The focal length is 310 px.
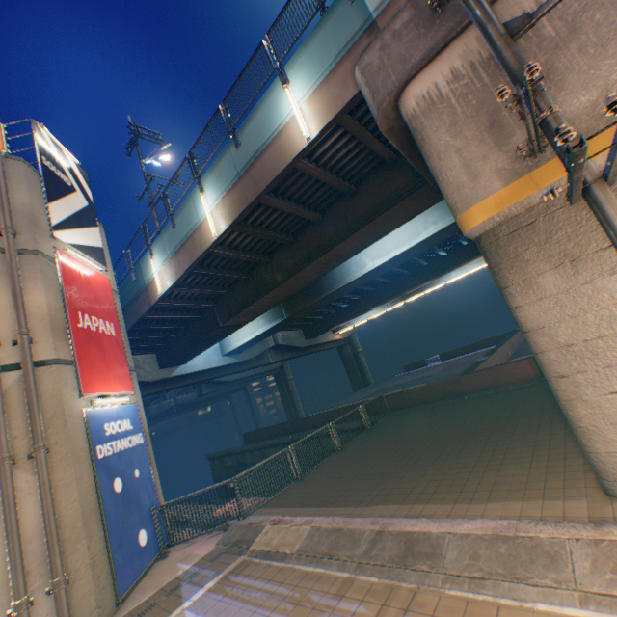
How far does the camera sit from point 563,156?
330cm

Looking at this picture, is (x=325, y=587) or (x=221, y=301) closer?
(x=325, y=587)

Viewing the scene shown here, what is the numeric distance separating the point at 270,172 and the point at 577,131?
7437 millimetres

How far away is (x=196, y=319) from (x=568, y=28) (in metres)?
19.0

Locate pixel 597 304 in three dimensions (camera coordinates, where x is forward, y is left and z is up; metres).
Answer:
(4.50, -4.21, 0.06)

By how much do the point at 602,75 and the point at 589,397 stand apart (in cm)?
459

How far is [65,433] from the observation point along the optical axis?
7066mm

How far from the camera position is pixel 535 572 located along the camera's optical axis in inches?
152

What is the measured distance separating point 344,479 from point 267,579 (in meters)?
3.81

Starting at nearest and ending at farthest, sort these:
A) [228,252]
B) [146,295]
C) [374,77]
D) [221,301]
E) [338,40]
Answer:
[374,77]
[338,40]
[228,252]
[146,295]
[221,301]

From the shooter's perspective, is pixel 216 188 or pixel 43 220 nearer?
pixel 43 220

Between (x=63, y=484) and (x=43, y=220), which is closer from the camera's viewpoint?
(x=63, y=484)

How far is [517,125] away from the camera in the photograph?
4.95m

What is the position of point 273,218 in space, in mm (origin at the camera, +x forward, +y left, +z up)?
(11945, 1363, 3490)

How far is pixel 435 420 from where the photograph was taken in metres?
12.0

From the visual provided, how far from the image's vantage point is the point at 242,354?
93.9 feet

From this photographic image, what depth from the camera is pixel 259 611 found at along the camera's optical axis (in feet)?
16.8

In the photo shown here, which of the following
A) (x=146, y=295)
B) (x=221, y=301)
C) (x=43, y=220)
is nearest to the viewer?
(x=43, y=220)

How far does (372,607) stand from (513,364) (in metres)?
11.8

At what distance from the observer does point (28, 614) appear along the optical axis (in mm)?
5477

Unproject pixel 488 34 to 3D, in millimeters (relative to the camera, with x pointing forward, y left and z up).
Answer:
(3674, -2141, 3266)

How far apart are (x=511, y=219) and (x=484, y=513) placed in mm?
4984

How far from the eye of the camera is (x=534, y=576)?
3.82m
